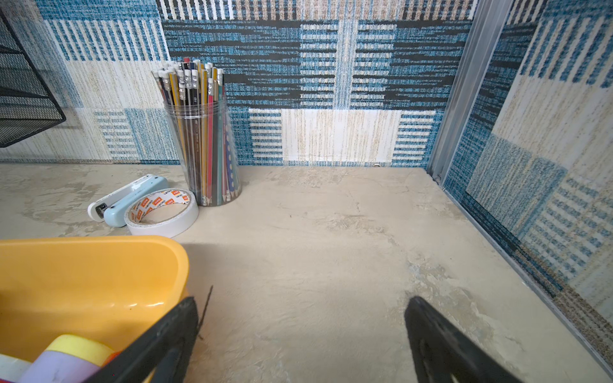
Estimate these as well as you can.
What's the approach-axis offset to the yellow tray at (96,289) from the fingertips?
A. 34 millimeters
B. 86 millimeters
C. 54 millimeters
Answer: B. 86 millimeters
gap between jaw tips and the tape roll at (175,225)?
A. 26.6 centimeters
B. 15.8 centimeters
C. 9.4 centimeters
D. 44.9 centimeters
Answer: A. 26.6 centimeters
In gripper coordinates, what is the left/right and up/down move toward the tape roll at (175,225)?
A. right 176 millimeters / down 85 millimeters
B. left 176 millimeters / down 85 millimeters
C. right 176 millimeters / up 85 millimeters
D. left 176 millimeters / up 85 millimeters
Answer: B. left 176 millimeters / down 85 millimeters
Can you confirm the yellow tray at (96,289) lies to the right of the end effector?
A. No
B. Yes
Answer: A. No
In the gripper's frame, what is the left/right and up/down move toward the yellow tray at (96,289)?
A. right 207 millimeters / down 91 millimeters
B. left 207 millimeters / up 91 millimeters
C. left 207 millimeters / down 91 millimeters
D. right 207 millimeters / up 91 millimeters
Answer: C. left 207 millimeters / down 91 millimeters
